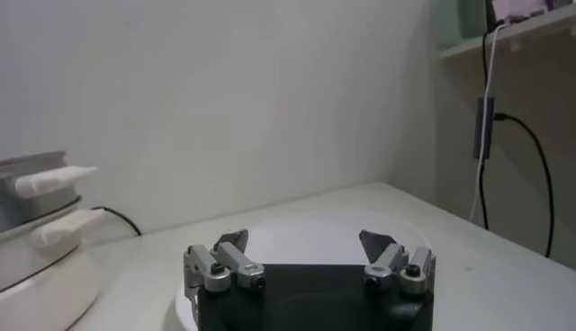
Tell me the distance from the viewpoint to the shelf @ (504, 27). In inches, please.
Estimated at 21.2 in.
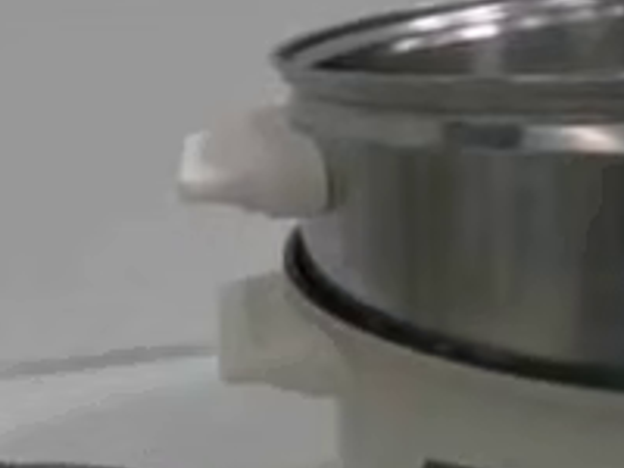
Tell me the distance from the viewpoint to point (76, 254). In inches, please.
Estimated at 26.2 in.
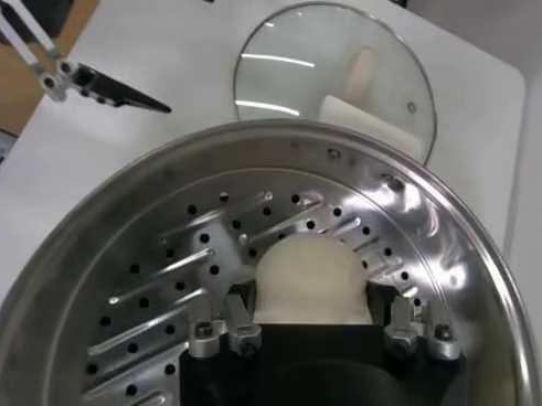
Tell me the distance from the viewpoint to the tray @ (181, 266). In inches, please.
Estimated at 9.9 in.
